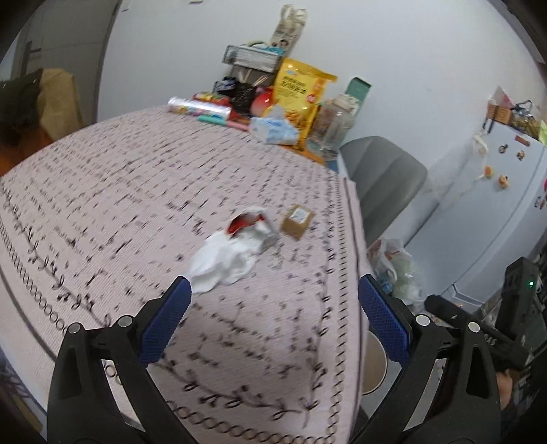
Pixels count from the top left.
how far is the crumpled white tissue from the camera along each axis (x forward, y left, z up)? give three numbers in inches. [7.4, 1.8, -1.5]
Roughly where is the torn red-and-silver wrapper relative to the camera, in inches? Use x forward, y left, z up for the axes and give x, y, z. [9.6, 1.0, -0.4]
